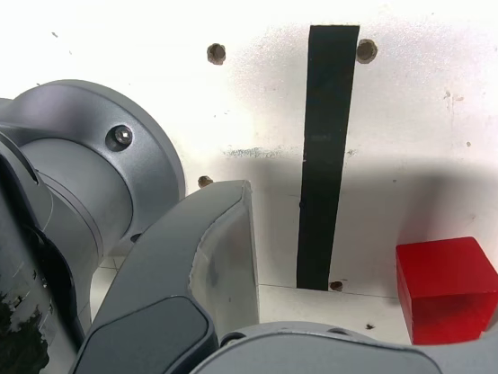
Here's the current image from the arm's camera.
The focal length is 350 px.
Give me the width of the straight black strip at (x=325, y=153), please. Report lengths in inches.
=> ~0.8 in
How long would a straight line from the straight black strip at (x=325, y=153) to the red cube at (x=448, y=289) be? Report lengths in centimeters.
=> ~8.6 cm
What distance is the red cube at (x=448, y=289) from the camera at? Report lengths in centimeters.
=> ~16.4 cm
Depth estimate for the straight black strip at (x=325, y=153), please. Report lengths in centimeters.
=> ~17.3 cm
